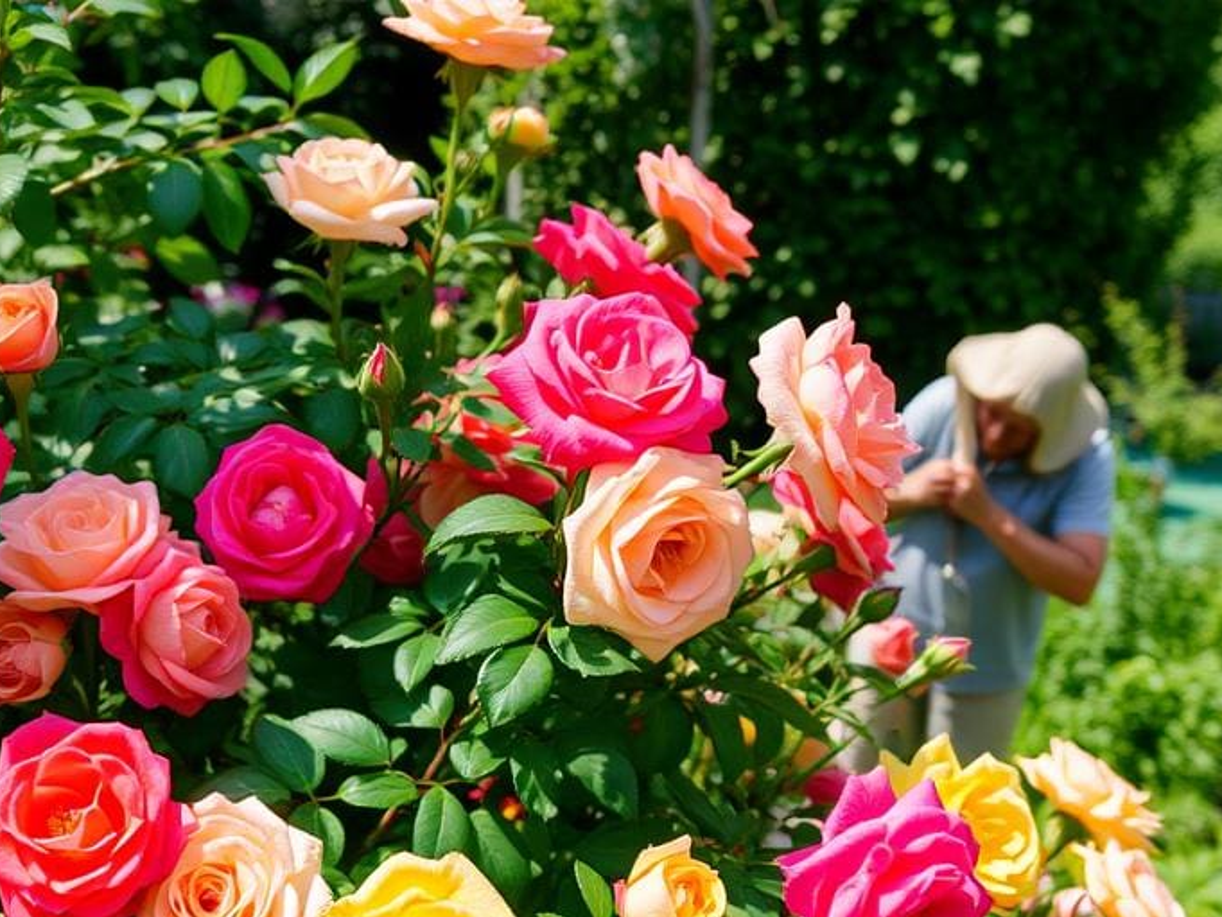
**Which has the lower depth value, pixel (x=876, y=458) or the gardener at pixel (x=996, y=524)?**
pixel (x=876, y=458)

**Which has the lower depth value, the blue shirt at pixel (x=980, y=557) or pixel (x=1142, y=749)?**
the blue shirt at pixel (x=980, y=557)

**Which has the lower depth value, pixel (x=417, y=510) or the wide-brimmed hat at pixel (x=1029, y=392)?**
pixel (x=417, y=510)

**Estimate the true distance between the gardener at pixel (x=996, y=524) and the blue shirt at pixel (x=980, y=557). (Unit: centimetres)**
20.3 centimetres

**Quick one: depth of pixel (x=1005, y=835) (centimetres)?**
285.2 centimetres

